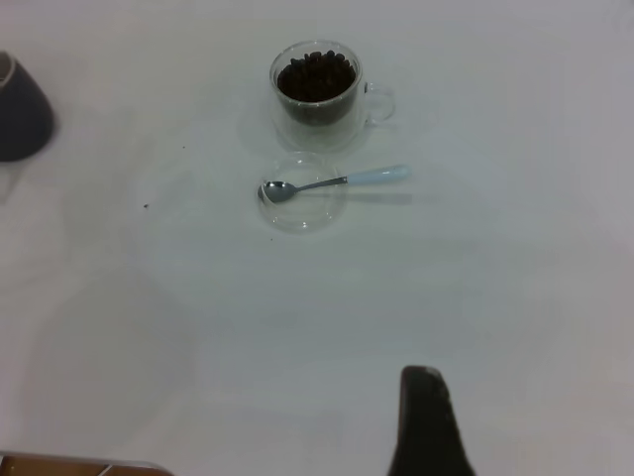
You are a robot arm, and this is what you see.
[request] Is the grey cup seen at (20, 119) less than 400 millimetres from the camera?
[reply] No
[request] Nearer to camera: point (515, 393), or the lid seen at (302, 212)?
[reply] The nearer one is point (515, 393).
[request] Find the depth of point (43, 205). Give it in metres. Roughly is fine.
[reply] Maybe 0.60 metres.
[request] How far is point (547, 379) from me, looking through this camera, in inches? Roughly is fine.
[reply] About 19 inches from the camera.
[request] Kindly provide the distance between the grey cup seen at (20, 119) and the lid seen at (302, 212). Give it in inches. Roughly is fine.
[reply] Straight line: 12 inches.
